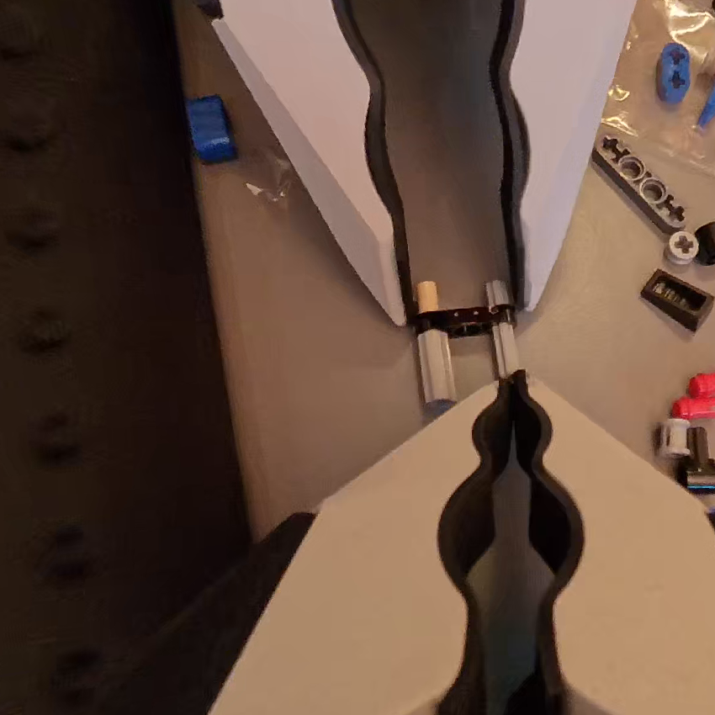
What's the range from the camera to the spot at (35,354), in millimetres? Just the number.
147
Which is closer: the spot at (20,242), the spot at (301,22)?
spot at (301,22)
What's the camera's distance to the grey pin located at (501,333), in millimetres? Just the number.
153
